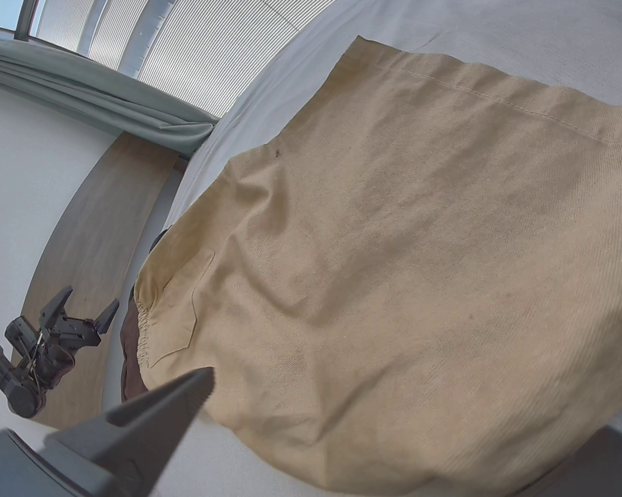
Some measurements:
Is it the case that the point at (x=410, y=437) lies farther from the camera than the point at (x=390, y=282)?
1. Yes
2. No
2. No
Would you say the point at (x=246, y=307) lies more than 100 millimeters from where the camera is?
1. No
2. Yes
2. Yes
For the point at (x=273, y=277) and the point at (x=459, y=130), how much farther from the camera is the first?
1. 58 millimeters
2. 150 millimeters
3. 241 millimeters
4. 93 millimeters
1. 58 millimeters
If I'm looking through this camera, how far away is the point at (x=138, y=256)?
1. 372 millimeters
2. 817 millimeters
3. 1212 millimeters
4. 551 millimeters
2. 817 millimeters
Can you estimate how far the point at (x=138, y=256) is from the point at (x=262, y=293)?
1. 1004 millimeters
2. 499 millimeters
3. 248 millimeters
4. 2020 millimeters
1. 1004 millimeters
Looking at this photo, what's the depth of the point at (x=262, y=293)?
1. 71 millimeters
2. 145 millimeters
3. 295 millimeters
2. 145 millimeters
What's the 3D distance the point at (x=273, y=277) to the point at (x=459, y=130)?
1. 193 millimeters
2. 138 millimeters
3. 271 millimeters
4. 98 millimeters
2. 138 millimeters
